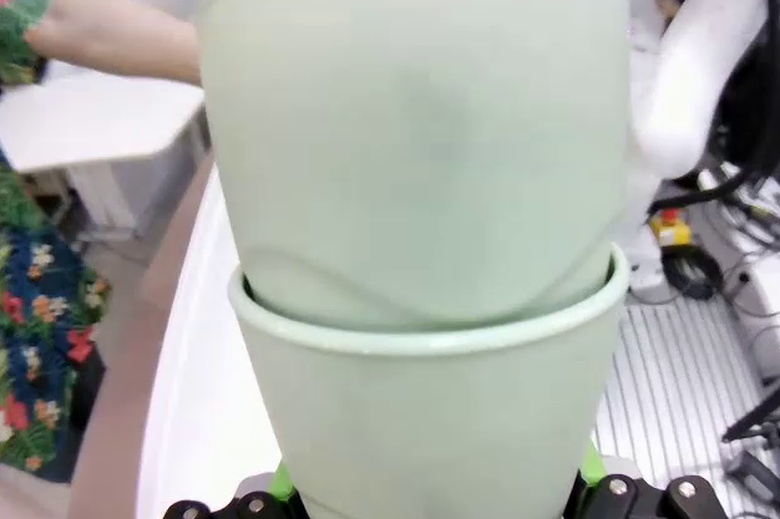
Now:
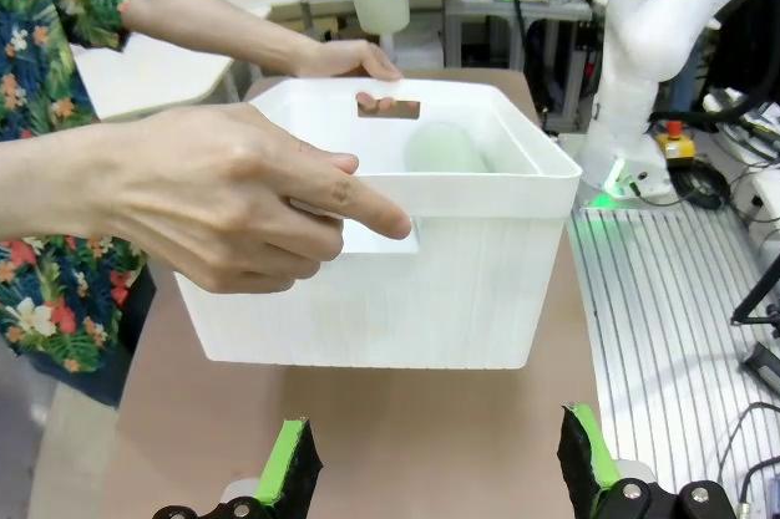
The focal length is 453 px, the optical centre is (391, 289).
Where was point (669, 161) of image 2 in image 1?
[663, 249]
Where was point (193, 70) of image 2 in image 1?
[159, 116]
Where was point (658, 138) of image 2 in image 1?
[653, 224]
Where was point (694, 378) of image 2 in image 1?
hidden
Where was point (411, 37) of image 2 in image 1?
hidden
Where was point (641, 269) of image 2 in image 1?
[628, 374]
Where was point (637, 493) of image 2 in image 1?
on the gripper
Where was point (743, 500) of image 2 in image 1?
out of view
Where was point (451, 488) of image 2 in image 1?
out of view
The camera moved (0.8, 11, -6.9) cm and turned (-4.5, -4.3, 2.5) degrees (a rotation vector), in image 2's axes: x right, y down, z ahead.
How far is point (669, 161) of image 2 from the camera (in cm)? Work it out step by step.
Match in image 1: (663, 249)
Lens distortion: too large to triangulate
Depth ≈ 85.4 cm
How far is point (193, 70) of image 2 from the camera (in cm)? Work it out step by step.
Match in image 1: (159, 116)
Lens distortion: too large to triangulate
Depth ≈ 107.1 cm
